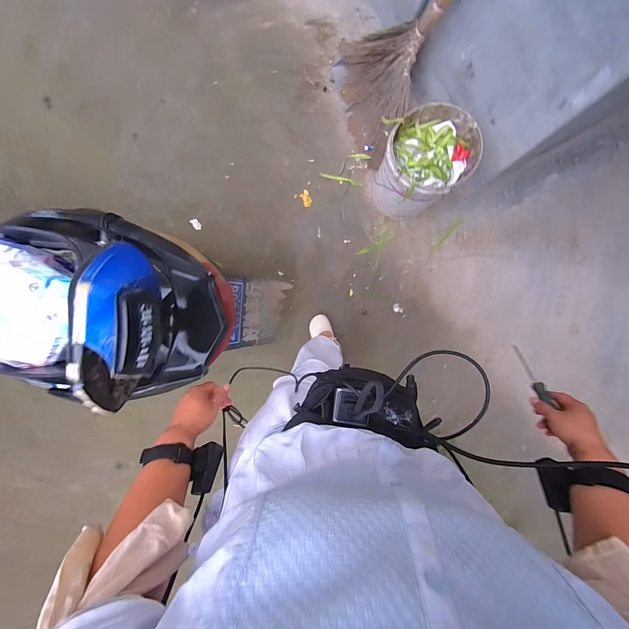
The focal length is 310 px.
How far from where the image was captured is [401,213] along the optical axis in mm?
1254

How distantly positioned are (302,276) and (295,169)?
18.81 inches

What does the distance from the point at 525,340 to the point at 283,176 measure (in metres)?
1.410

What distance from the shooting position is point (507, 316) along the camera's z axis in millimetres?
1494

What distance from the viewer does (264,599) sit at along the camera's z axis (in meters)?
0.177

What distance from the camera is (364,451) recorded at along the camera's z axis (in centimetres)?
35.5

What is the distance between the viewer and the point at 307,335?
4.428 feet

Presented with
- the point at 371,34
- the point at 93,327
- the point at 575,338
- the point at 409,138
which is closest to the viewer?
the point at 93,327

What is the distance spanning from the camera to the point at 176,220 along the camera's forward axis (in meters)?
1.327

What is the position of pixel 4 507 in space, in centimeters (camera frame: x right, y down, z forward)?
(-127.6, 79.4, 125.6)

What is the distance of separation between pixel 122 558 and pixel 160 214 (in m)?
1.319

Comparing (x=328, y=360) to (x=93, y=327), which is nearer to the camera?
(x=93, y=327)

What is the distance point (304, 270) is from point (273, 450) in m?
1.068

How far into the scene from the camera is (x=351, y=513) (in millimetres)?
228

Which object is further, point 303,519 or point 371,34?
point 371,34

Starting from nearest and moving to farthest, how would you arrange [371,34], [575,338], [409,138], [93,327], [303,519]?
[303,519], [93,327], [409,138], [371,34], [575,338]

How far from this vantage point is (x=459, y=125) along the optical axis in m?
1.078

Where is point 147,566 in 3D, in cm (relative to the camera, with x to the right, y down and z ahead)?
(-16.3, 24.7, 29.9)

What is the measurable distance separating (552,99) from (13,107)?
2083mm

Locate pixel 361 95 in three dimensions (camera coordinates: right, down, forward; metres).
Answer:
(0.206, -0.952, 1.332)

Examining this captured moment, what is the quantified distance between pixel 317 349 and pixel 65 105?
1.529m

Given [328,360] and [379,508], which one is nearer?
[379,508]

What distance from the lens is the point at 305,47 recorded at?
1391mm
